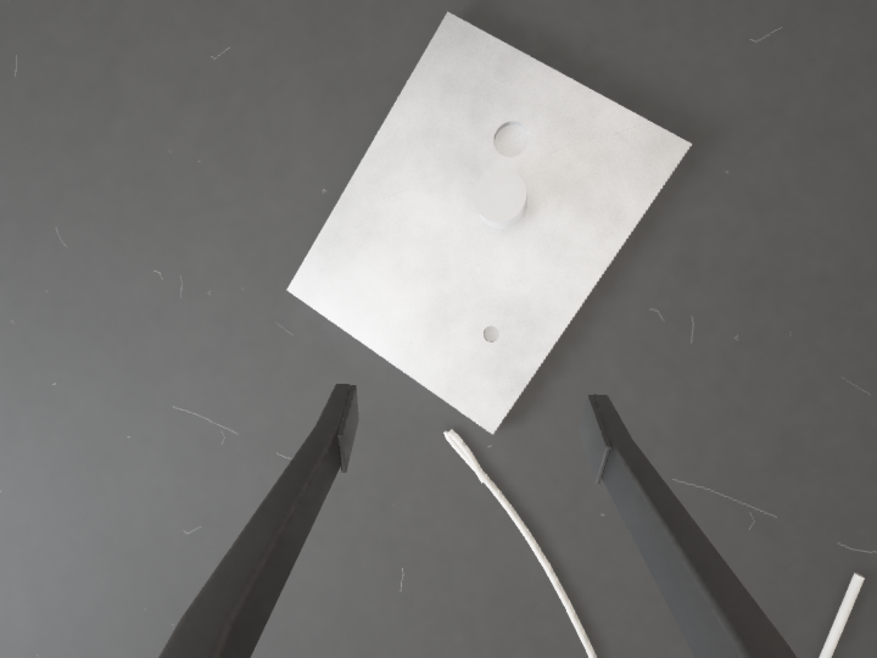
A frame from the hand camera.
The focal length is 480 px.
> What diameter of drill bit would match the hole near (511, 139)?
Roughly 2.0 centimetres.
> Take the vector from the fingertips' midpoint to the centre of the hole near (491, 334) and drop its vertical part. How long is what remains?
Roughly 1.9 centimetres.
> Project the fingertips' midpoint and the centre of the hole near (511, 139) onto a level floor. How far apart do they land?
Roughly 12.8 centimetres.
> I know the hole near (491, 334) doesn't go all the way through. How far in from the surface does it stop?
Roughly 0.5 centimetres.
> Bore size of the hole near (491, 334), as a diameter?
Roughly 0.9 centimetres.
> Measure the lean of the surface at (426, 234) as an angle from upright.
Roughly 90 deg.
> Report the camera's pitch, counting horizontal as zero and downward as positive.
Roughly 78 deg.
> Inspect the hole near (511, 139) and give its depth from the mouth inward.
Roughly 0.5 centimetres.
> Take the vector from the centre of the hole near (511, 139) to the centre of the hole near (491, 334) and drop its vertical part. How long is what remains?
Roughly 11.0 centimetres.
